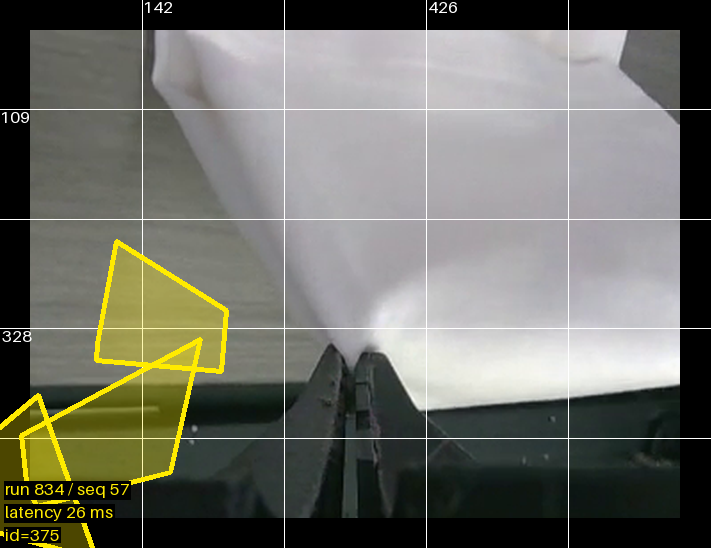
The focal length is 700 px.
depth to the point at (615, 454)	47.4 centimetres
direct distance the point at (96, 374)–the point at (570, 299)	21.1 centimetres
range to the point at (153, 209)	29.9 centimetres
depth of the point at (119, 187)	29.1 centimetres
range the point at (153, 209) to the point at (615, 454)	35.2 centimetres
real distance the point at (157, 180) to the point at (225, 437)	12.8 centimetres
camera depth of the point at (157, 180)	29.7 centimetres
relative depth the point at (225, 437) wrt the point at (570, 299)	15.0 centimetres
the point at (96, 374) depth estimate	30.7 centimetres
